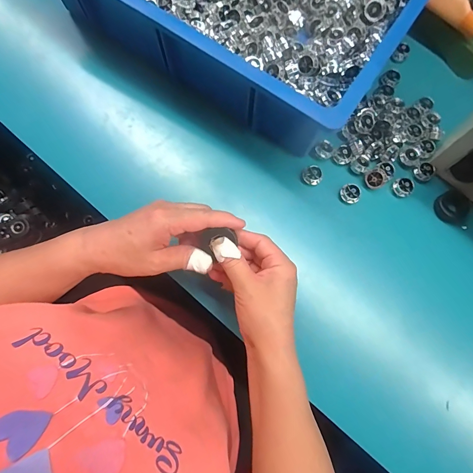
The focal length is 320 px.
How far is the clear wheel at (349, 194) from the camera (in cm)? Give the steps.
Opposite edges: (338, 194), (360, 194)
Real span ≈ 2.8 cm
Span in the image = 360 - 338 = 22 px
Depth = focal length · real span / span in the image = 320 · 2.8 / 22 = 40.7 cm
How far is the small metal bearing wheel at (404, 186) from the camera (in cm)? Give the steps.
Opposite edges: (391, 188), (414, 188)
Real span ≈ 2.9 cm
Span in the image = 414 - 391 = 23 px
Depth = focal length · real span / span in the image = 320 · 2.9 / 23 = 40.3 cm
